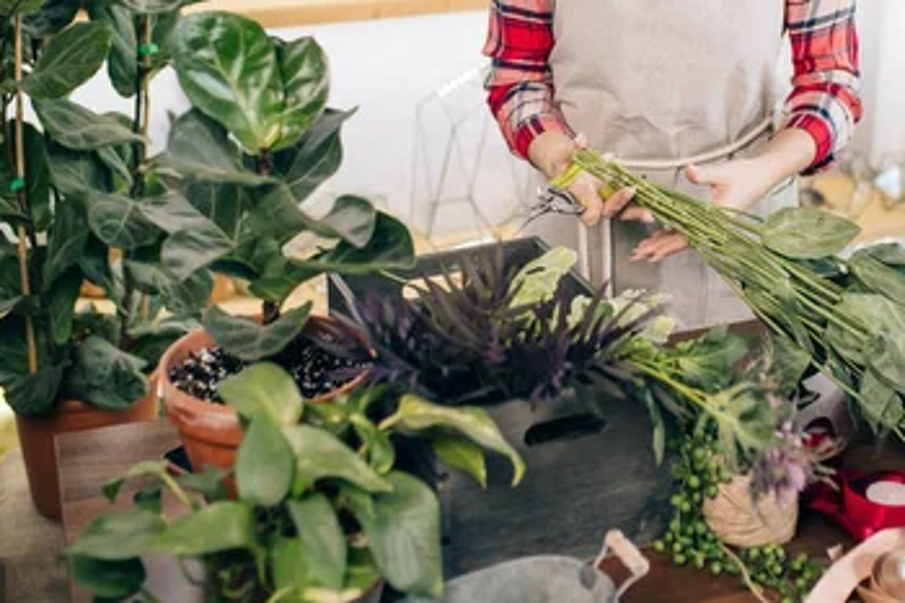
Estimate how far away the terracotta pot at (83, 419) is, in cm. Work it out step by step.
Edge pixels: (17, 416), (152, 416)
Physical size ≈ 17.5 cm
Size in the image = 152 - 17 = 135 px
Focal length ≈ 1470 px
Depth = focal length * physical size / size in the image = 1470 * 17.5 / 135 = 190.6 cm
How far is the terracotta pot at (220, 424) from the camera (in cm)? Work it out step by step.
Edge pixels: (180, 467), (364, 343)
Physical size ≈ 19.2 cm
Size in the image = sqrt((364 - 180)^2 + (467 - 343)^2) = 222 px
Depth = focal length * physical size / size in the image = 1470 * 19.2 / 222 = 127.1 cm
